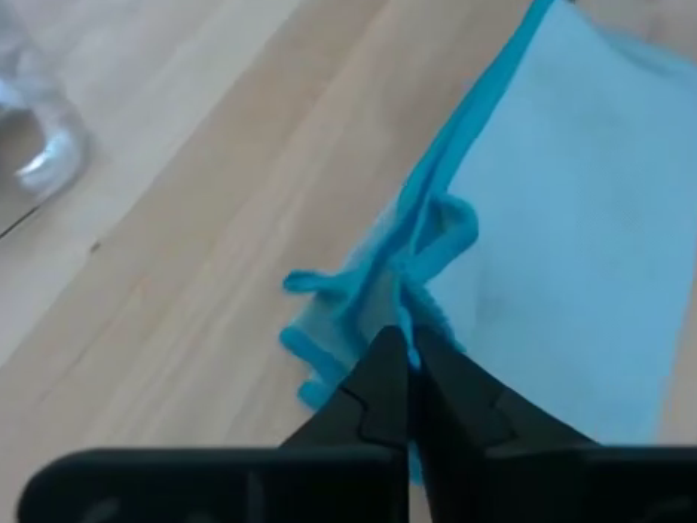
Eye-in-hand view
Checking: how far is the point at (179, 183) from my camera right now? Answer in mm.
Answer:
221 mm
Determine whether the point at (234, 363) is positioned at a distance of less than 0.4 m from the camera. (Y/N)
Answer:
Y
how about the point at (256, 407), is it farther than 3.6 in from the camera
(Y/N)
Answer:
Y
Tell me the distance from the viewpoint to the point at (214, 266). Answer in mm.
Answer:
196 mm
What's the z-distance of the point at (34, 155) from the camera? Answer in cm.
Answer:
23.9 cm
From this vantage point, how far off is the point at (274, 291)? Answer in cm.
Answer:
18.8 cm
